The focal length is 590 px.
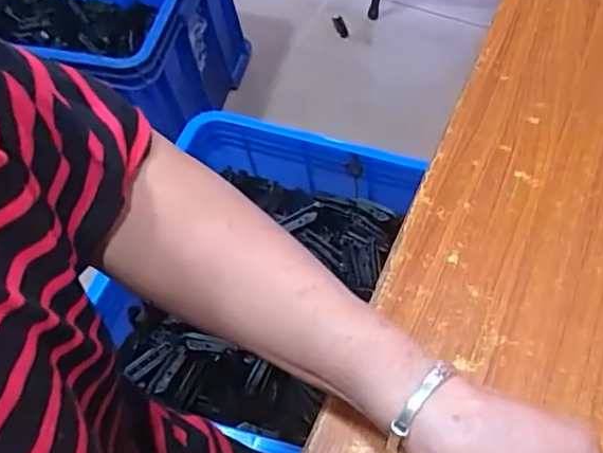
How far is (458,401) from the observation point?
255mm

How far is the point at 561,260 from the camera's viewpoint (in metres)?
0.39

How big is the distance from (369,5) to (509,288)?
1.15m

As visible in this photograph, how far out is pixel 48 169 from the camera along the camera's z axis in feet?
0.94

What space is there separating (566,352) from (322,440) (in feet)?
0.54

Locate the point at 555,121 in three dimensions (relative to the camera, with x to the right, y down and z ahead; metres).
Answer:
(0.205, -0.085, 0.452)

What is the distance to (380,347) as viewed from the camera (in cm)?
27.7

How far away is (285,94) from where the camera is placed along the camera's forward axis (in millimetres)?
1381

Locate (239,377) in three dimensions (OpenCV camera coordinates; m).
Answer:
(-0.072, 0.194, 0.770)

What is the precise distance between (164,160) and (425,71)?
105.1cm

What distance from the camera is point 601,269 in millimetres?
384

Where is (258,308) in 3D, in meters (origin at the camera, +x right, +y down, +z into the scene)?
(-0.019, 0.042, 0.302)

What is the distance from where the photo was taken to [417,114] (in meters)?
1.31

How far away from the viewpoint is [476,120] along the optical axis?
46.2 centimetres

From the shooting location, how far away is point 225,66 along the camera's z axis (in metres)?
1.24

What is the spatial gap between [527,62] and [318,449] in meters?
0.35
